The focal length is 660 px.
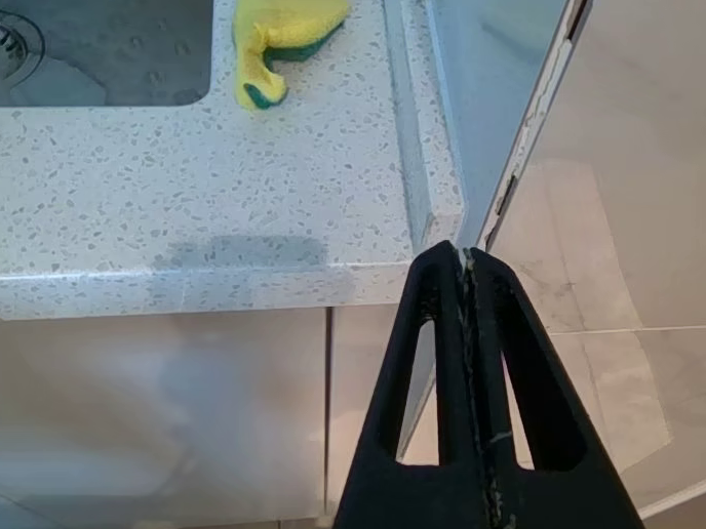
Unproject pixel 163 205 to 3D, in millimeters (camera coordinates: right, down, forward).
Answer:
(-85, -26, 310)

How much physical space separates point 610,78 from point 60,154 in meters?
0.253

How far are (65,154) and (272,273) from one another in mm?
116

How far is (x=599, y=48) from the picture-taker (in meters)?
0.164

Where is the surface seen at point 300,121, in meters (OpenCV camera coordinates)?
(-0.025, -0.070, 0.338)

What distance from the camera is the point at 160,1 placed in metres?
0.687

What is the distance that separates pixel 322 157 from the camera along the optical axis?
32.7cm

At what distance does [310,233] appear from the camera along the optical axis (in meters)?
0.305

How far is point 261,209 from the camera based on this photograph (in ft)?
1.020

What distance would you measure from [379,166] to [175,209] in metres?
0.097

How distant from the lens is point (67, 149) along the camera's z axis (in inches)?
12.77

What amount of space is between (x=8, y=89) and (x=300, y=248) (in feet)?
1.488

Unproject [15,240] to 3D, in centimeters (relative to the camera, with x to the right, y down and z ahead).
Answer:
(-14.5, -1.0, 29.8)

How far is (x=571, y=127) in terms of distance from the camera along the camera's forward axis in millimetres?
187

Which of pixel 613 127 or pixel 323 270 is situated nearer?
pixel 613 127

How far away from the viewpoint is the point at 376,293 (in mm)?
306

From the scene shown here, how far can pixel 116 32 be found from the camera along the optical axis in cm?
66.4

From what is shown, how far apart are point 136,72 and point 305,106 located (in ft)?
1.168

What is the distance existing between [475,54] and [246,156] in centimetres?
12.8
